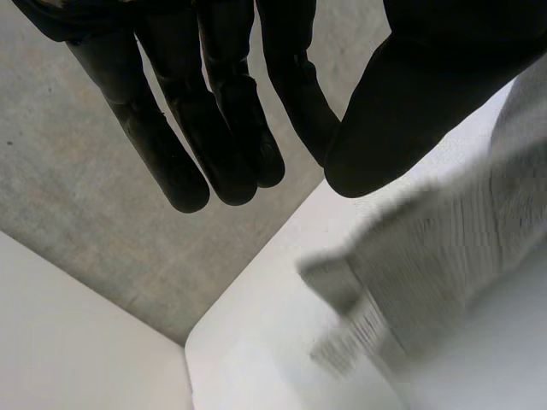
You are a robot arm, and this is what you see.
What's the z-distance of the surface at (108, 237) from the camera? Round it.
=> The surface at (108, 237) appears at a camera distance of 62 centimetres.
what is distance of the surface at (54, 125) to the camera
Round it.
=> The estimated depth of the surface at (54, 125) from the camera is 56 centimetres.
Compute the depth of the surface at (103, 243) in camera coordinates. Round it.
=> The distance between the lens and the surface at (103, 243) is 62 centimetres.
depth from camera for the surface at (212, 342)
Round it.
=> The distance from the camera to the surface at (212, 342) is 61 centimetres.
From the camera, how far is the surface at (316, 188)? Round it.
=> The image puts the surface at (316, 188) at a depth of 75 centimetres.
